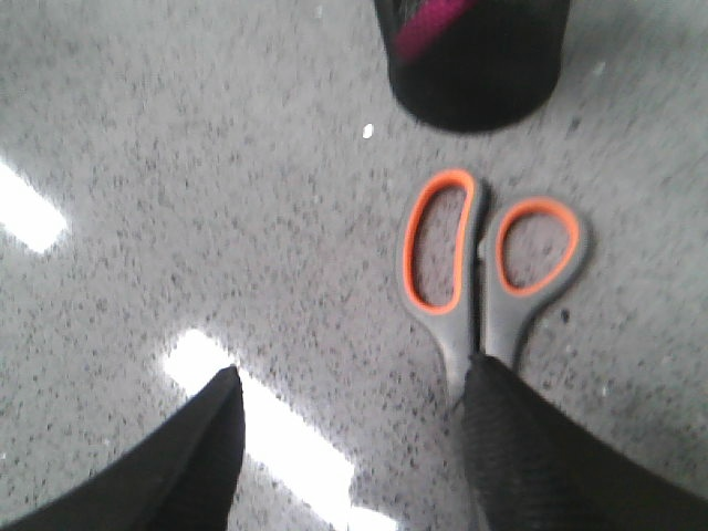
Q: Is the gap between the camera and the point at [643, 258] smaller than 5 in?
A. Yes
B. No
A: B
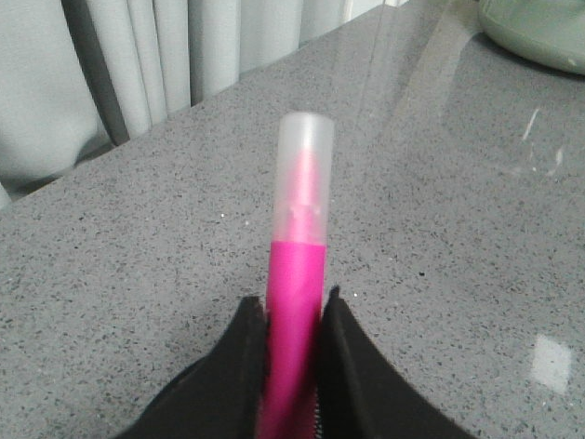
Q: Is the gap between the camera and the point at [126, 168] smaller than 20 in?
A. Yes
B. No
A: A
